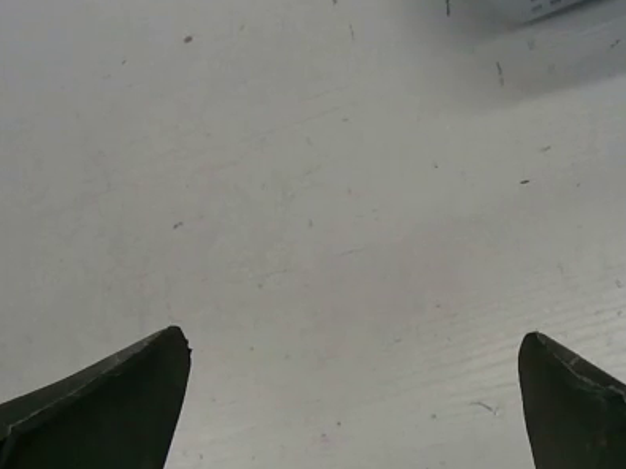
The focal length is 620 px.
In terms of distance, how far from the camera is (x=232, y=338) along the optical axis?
378 millimetres

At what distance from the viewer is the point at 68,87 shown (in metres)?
0.51

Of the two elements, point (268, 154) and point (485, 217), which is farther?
point (268, 154)

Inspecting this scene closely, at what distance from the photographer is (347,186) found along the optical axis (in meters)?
0.38

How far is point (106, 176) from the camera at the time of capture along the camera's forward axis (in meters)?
0.46

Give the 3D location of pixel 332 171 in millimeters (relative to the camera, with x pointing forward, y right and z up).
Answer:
(384, 12, 38)

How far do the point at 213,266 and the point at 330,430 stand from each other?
0.425ft

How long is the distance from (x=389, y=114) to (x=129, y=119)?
19.9cm

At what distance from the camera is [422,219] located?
1.146 ft

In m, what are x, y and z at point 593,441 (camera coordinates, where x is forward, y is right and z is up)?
(0.093, 0.045, -0.033)

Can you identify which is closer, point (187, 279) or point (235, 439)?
point (235, 439)

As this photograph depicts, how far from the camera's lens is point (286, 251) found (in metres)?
0.38

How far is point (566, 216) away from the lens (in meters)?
0.32

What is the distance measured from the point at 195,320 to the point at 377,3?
0.23 metres

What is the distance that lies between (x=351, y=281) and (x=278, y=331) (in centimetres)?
5.3

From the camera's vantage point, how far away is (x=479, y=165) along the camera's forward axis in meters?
0.34

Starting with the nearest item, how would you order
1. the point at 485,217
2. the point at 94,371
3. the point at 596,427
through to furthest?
the point at 596,427
the point at 94,371
the point at 485,217

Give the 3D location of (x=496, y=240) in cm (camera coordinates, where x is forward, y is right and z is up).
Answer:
(32.8, 9.9, -0.3)

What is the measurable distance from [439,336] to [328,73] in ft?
0.61

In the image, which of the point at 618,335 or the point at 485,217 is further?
the point at 485,217

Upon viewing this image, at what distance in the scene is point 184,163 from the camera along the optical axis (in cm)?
43.4

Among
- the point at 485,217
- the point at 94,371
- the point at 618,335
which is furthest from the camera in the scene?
the point at 485,217

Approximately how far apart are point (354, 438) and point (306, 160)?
0.560ft
